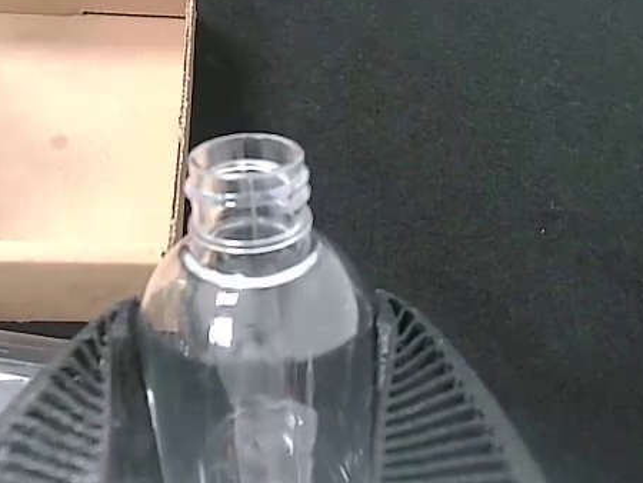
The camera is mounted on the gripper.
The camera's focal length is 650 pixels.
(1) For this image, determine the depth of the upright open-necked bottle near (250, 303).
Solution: 10.7 centimeters, roughly.
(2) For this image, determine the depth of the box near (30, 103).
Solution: 25.7 centimeters, roughly.
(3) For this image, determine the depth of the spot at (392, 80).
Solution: 28.1 centimeters, roughly.
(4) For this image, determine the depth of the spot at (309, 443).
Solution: 11.4 centimeters, roughly.
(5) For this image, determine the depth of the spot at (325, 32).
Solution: 29.0 centimeters, roughly.
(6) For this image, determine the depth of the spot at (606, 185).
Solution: 26.6 centimeters, roughly.
